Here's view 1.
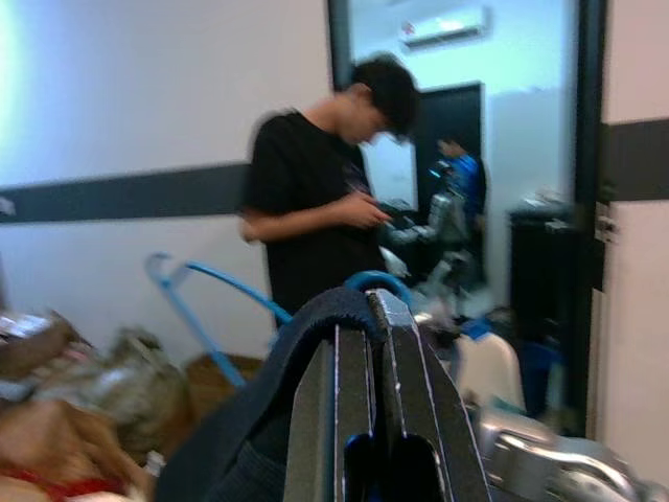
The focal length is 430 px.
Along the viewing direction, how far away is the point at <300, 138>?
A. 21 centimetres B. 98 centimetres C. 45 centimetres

B

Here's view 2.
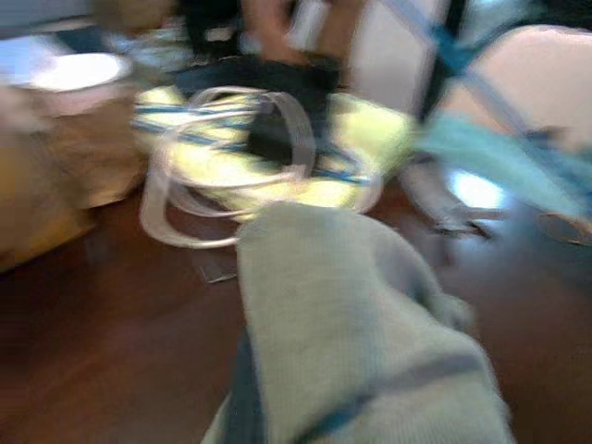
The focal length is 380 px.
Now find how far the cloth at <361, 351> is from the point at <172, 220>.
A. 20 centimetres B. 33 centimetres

B

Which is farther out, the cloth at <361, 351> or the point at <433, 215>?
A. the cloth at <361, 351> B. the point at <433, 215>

B

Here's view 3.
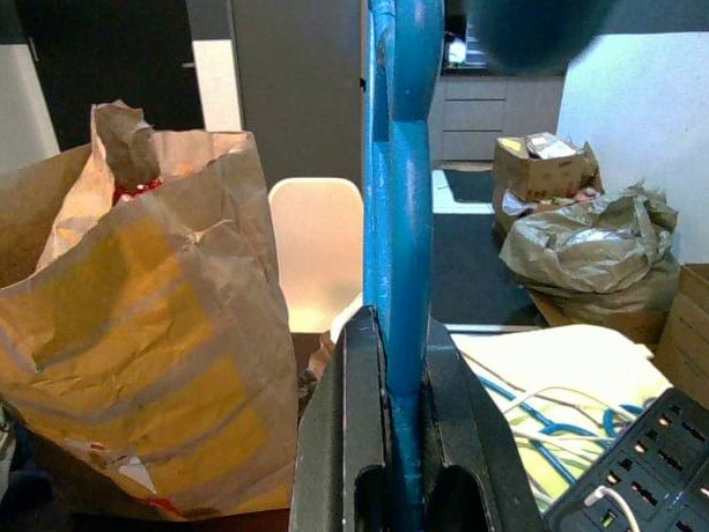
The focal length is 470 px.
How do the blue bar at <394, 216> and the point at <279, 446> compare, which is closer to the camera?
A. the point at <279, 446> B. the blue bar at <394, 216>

B

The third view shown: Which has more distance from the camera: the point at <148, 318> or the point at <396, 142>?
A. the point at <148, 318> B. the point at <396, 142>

A

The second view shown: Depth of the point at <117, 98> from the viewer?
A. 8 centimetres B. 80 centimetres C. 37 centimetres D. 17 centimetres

C

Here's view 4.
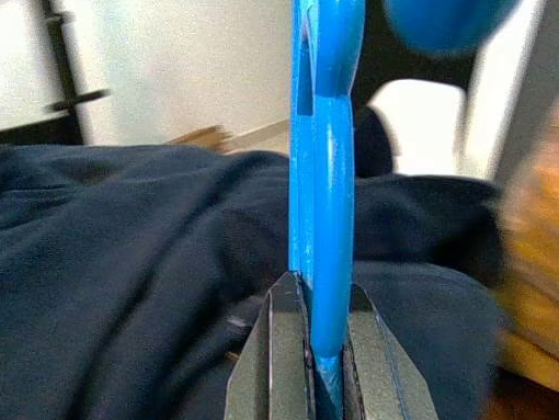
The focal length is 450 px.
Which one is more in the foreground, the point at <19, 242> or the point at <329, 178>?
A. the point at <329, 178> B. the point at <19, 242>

A

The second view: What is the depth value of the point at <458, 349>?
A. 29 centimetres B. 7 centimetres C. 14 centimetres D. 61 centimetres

B

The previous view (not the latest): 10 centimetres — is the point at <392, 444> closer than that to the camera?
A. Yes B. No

A

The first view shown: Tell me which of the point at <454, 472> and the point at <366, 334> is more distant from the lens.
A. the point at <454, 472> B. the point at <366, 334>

B

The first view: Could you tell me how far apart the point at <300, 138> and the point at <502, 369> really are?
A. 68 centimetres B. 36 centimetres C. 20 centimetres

A

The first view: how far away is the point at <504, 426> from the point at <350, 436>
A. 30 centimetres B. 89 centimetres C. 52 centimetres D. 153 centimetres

A

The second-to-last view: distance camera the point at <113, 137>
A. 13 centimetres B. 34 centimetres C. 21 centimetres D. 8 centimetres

B

